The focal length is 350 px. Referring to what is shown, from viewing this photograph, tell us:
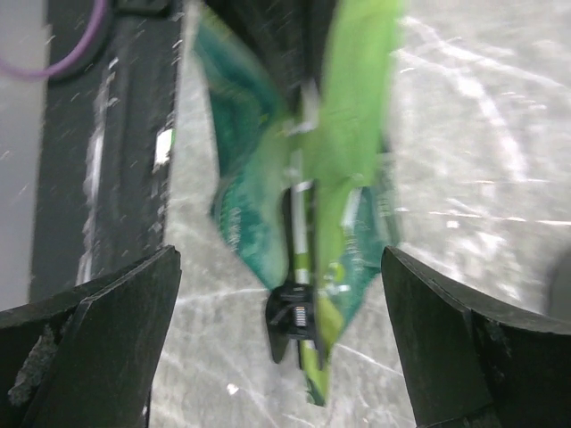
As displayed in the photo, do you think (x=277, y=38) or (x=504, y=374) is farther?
(x=277, y=38)

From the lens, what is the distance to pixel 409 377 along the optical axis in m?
0.114

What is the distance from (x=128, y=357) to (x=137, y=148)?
25.1 centimetres

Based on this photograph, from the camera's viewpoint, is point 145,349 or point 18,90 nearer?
point 145,349

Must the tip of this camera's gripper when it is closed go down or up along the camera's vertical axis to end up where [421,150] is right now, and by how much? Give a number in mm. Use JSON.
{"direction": "up", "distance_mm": 73}

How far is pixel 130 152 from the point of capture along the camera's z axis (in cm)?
31.6

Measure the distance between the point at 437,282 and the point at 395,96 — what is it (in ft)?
0.810

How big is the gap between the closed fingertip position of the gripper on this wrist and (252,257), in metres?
0.046

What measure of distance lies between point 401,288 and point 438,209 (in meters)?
0.211

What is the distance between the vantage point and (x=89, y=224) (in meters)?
0.313

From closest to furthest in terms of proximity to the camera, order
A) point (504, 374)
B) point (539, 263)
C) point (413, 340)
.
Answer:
point (504, 374)
point (413, 340)
point (539, 263)

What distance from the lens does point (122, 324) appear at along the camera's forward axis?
0.100 metres

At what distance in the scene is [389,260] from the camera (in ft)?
0.451

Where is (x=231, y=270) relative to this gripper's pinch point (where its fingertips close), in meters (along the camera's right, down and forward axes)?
(-0.049, 0.034, 0.163)

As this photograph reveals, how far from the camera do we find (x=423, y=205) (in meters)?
0.309

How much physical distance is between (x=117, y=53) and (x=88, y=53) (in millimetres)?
25

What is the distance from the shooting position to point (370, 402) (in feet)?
1.008

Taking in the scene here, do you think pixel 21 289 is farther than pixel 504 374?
Yes

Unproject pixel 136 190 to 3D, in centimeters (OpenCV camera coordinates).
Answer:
(-14.0, -2.0, 31.5)

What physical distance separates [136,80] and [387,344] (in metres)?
0.326

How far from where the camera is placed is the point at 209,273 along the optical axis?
31.3 centimetres

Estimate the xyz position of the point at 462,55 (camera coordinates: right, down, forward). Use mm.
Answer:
(152, -140, 310)

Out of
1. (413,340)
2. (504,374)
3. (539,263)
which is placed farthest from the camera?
(539,263)

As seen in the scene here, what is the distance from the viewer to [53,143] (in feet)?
1.031

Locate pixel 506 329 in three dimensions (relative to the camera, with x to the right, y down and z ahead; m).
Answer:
(0.041, 0.022, 0.066)

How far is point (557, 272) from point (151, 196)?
14.28 inches

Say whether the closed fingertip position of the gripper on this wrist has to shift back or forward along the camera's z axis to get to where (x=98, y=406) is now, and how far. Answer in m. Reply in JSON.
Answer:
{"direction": "back", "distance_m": 0.061}
